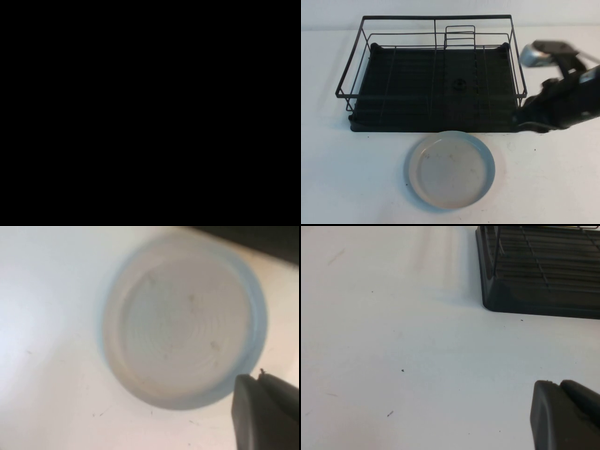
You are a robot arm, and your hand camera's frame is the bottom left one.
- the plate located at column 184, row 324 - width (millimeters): 187
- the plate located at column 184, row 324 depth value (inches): 12.6
